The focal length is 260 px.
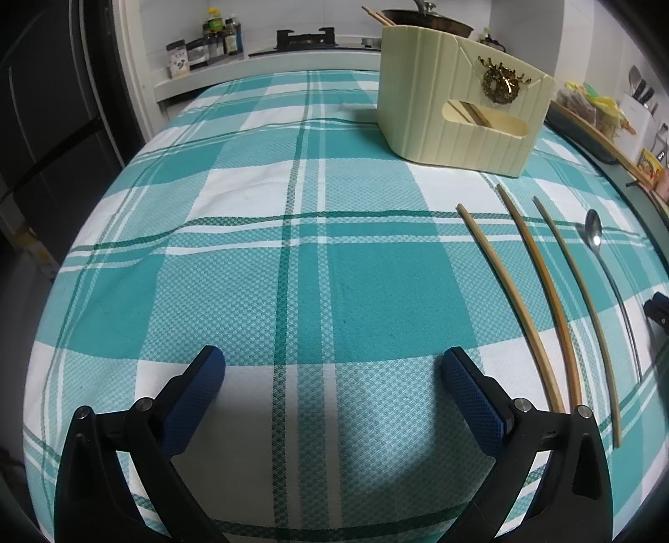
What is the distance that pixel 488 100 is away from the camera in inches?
5.71

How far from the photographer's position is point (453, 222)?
162mm

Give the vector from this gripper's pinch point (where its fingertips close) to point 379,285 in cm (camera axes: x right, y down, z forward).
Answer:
(2.4, -3.0, 0.2)

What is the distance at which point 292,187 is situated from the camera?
7.12 inches

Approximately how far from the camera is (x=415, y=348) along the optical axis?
0.112 meters

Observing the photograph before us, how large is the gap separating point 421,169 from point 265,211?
13.6 centimetres

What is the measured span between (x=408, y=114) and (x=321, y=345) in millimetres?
188

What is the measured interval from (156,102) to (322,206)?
65.8 centimetres

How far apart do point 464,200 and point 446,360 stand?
13.3 cm

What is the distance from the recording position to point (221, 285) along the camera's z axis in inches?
5.21

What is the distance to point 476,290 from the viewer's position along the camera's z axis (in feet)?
0.427

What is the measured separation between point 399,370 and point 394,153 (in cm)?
19.2

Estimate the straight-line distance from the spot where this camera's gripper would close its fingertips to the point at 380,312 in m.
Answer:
0.030

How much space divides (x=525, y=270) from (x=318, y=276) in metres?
0.137

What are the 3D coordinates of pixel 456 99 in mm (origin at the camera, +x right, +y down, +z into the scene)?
(98, -140, 151)

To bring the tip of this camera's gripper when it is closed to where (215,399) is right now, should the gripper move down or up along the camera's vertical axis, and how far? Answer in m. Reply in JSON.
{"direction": "down", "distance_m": 0.020}

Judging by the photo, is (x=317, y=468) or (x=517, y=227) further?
(x=517, y=227)

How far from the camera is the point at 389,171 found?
0.643 feet

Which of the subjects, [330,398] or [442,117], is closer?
[330,398]

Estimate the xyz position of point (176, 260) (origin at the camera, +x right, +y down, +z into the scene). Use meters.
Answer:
(-0.098, -0.010, 0.141)

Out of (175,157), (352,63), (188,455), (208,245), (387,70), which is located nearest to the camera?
(188,455)

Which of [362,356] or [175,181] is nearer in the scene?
[362,356]

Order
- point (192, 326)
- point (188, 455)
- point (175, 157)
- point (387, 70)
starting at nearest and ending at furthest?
point (188, 455) < point (192, 326) < point (387, 70) < point (175, 157)

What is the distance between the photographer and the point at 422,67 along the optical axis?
13.6cm

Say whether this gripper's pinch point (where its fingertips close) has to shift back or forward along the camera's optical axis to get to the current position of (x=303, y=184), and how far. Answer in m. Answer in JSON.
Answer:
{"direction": "forward", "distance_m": 0.053}

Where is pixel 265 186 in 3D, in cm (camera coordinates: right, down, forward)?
(-5.0, -6.8, 18.2)

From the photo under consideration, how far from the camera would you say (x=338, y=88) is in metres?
0.366
